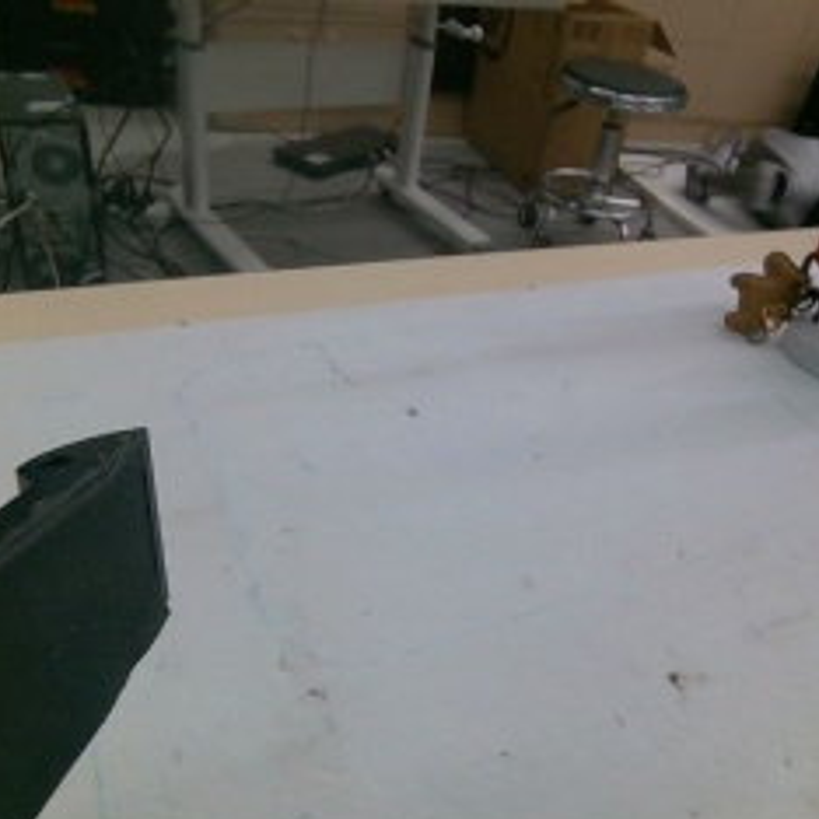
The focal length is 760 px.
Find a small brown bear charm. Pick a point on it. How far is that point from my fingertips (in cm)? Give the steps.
Where the fingertips would meet: at (517, 462), depth ≈ 11.2 cm
Small brown bear charm: at (771, 292), depth ≈ 42.7 cm
Forward = object depth − fingertip depth = 42.7 − 11.2 = 31.5 cm
Right of the fingertips ≈ 17.4 cm
Down from the fingertips ≈ -7.7 cm
Straight-line distance = √(forward² + right² + down²) = √(31.5² + 17.4² + (-7.7)²) = 36.8 cm
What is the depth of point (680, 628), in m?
0.259
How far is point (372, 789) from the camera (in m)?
0.200
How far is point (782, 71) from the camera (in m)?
3.061
